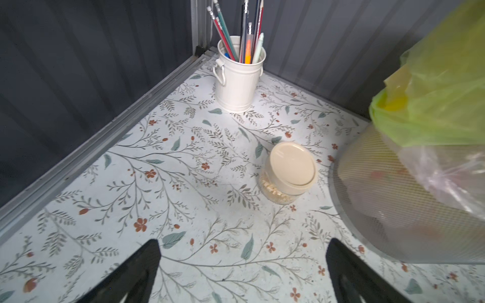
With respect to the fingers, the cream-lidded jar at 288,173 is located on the right.
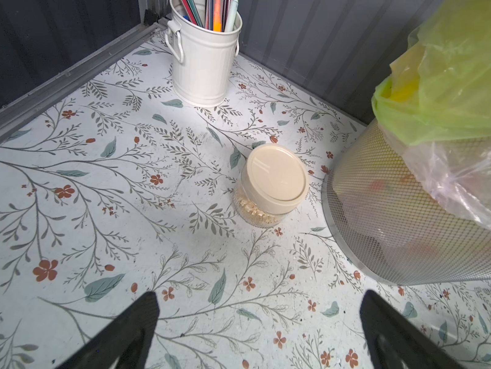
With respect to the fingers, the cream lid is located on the right.
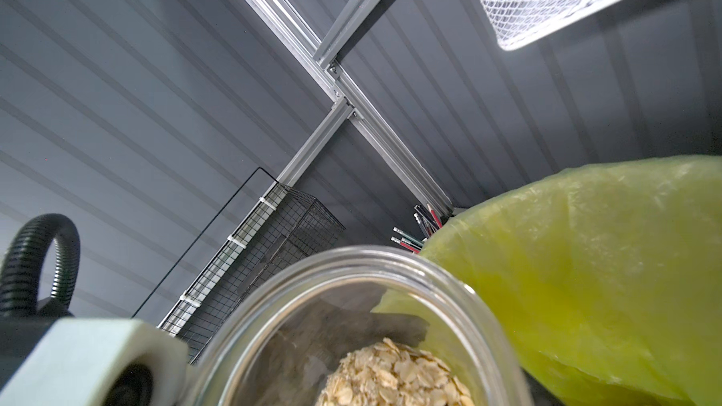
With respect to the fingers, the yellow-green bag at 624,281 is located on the right.
